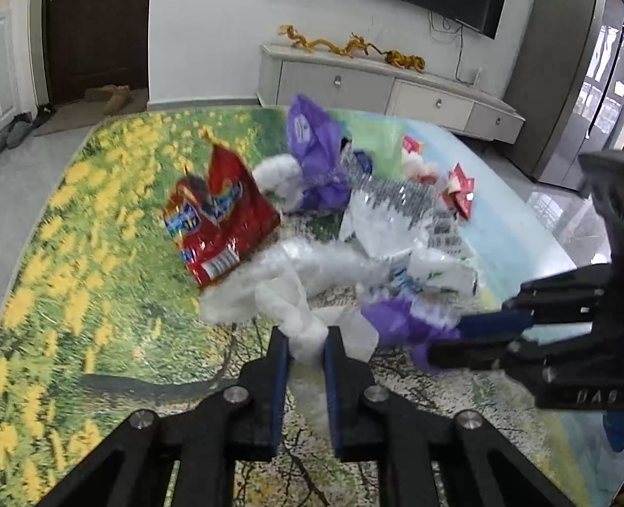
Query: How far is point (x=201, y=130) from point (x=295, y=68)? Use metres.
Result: approx. 1.075 metres
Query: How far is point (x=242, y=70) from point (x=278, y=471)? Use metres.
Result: approx. 1.678 metres
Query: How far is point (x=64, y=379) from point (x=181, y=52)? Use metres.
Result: approx. 1.618 metres
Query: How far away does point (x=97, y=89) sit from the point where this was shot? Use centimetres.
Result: approx. 148.6 centimetres
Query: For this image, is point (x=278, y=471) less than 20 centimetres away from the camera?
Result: yep
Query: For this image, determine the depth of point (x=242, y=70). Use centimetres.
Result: approx. 137.7 centimetres
